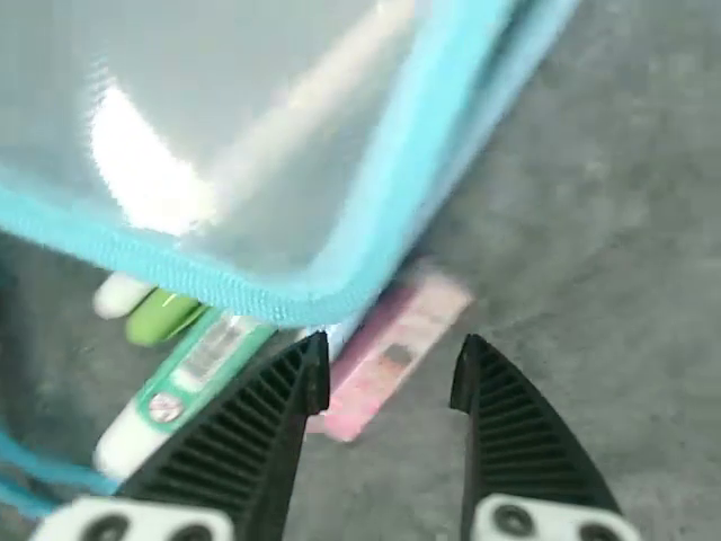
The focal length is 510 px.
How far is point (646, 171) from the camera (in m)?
0.15
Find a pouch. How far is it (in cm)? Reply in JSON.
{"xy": [227, 135], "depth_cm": 14.4}
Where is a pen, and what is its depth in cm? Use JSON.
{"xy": [165, 317], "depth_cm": 15.0}
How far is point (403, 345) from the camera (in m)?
0.15
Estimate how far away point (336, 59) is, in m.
0.14
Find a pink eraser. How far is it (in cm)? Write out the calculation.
Location: (394, 358)
Edge pixels: (356, 332), (408, 377)
Span in the image = √((408 - 356)² + (377 - 332)²) = 69 px
Physical span ≈ 2.1 cm
Distance from the camera = focal length × physical span / span in the image = 510 × 2.1 / 69 = 15.5 cm
